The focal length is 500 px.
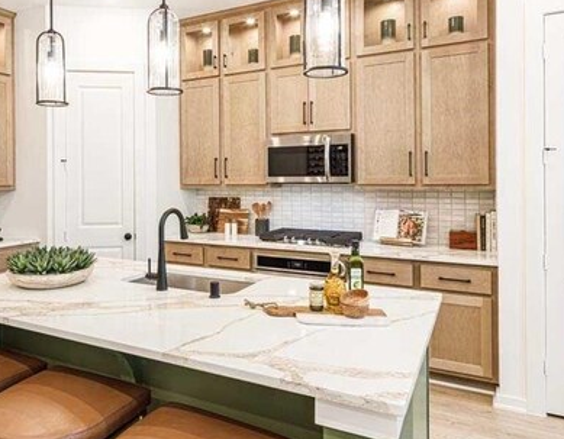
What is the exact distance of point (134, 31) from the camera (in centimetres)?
430

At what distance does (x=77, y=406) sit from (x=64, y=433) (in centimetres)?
14

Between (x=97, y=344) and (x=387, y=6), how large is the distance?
11.4 ft

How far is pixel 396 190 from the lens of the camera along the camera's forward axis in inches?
163

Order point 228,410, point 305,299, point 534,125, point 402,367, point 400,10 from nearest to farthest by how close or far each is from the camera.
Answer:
1. point 402,367
2. point 228,410
3. point 305,299
4. point 534,125
5. point 400,10

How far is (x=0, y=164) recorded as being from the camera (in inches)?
165

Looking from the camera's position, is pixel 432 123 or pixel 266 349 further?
pixel 432 123

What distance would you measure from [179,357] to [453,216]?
3.05m

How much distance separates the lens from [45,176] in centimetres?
411

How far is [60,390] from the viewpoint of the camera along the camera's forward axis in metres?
1.68

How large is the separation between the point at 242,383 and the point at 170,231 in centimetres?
309

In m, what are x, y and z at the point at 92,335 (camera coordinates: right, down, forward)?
(-0.62, 0.38, 1.58)

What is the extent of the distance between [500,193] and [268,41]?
2.21 metres

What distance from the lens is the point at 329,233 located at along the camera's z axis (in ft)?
13.8

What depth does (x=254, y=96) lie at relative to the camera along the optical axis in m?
4.29

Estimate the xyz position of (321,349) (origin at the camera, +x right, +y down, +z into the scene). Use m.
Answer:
(0.11, 0.39, 1.52)

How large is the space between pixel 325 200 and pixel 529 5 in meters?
2.04

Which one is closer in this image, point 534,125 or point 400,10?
point 534,125

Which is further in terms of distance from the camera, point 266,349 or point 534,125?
point 534,125

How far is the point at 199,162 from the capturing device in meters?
4.55

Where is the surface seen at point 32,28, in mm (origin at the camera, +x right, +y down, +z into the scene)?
(-2219, -1705, 4156)

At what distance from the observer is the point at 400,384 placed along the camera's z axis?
4.24 feet

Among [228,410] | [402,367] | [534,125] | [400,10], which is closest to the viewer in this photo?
[402,367]
